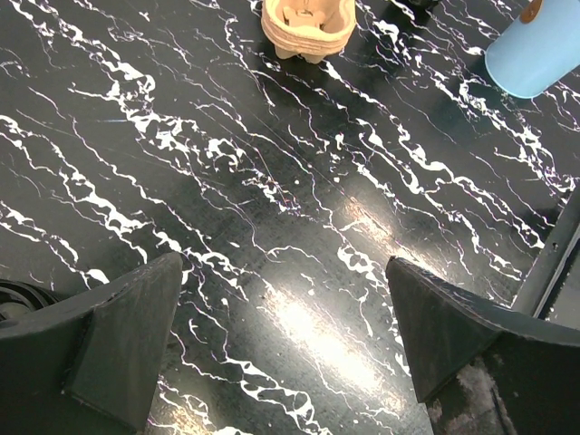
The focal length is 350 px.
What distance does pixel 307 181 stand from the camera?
1.354 ft

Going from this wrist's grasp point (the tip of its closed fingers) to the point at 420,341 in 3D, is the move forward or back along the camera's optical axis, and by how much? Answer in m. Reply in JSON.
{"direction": "back", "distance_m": 0.034}

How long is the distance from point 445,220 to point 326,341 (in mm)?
210

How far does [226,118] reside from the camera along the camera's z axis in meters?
0.415

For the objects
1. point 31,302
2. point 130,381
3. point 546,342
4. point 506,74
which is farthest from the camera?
point 506,74

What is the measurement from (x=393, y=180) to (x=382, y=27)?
24.1cm

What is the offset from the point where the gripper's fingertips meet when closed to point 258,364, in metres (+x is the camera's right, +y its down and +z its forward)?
(-0.030, 0.122, 0.196)

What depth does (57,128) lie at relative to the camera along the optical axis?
1.225ft

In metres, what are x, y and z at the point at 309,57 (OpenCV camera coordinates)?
(0.023, -0.210, 0.451)

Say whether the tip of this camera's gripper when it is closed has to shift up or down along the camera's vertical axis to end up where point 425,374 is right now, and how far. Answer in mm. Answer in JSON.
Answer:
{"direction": "down", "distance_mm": 29}

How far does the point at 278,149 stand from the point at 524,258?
1.105 feet

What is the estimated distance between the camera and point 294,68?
0.456 m

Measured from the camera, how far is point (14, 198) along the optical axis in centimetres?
34.5

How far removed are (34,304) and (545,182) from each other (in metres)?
0.593

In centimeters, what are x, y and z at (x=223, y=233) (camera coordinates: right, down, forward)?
(-7.2, 1.3, 37.6)

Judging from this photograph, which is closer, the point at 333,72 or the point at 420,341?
the point at 420,341

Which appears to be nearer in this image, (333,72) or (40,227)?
(40,227)

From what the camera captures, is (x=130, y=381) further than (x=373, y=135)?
No

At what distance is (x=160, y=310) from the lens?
0.124m

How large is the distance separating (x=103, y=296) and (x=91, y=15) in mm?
462

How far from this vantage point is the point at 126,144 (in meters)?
0.383

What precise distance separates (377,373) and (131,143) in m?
0.359

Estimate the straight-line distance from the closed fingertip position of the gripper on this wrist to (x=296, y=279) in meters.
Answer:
0.232

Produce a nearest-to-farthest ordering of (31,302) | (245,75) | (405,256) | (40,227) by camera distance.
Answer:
(31,302) < (40,227) < (405,256) < (245,75)

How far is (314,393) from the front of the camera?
1.140ft

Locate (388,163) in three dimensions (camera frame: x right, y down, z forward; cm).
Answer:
(12.1, -7.2, 44.2)

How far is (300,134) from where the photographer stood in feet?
1.408
